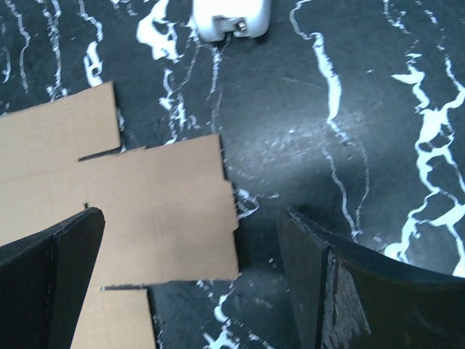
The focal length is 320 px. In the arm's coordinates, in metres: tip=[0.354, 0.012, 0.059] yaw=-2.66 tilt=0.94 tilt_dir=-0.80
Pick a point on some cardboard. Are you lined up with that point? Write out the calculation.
Cardboard: at (115, 326)
Spot straight below the gripper: (216, 207)
Error right in the picture ≈ -0.077 m
Error up in the picture ≈ -0.085 m
Picture right, in the arm's axes = (cos(yaw), sin(yaw)) = (cos(-2.66), sin(-2.66)) = (-0.886, -0.463)
Picture up, in the arm's axes = (-sin(yaw), cos(yaw)) = (0.463, -0.886)
Move = error right × picture right + error up × picture up = -0.077 × (-0.886, -0.463) + (-0.085) × (0.463, -0.886) = (0.029, 0.111) m
Goal = tip + move = (0.354, 0.012) + (0.029, 0.111) = (0.383, 0.123) m
Distance to move = √(0.029² + 0.111²) = 0.115 m
Lined up (within 0.02 m)? 0.115 ≥ 0.02, so no
